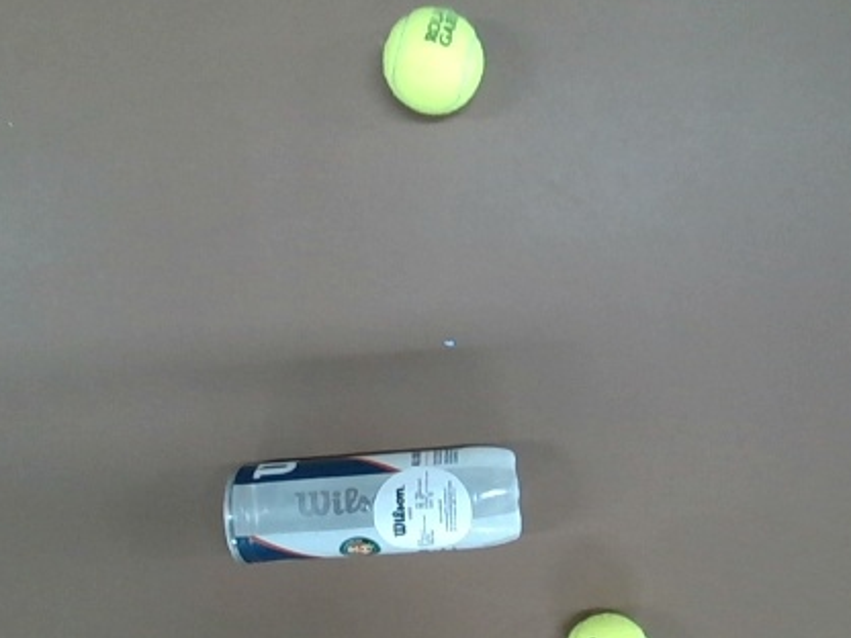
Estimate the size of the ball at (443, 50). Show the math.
Actual span: about 6.6 cm
Opposite edges: (396, 98), (469, 25)
Span in the image = sqrt((469 - 396)^2 + (98 - 25)^2) = 103 px
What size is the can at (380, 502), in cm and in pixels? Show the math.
Actual span: about 21.3 cm
Opposite edges: (223, 513), (519, 493)
Span in the image = sqrt((519 - 223)^2 + (513 - 493)^2) = 297 px
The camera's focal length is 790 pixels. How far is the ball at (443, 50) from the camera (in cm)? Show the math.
Distance = focal length * actual span / span in the image = 790 * 6.6 / 103 = 50.6 cm
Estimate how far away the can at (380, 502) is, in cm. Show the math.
Distance = focal length * actual span / span in the image = 790 * 21.3 / 297 = 56.7 cm
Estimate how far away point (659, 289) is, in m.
0.595
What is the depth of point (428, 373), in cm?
61.2
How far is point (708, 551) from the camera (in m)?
0.632
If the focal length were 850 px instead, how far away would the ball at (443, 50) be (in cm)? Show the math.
Distance = focal length * actual span / span in the image = 850 * 6.6 / 103 = 54.5 cm
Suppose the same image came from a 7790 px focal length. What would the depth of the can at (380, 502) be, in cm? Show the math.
Distance = focal length * actual span / span in the image = 7790 * 21.3 / 297 = 558.7 cm
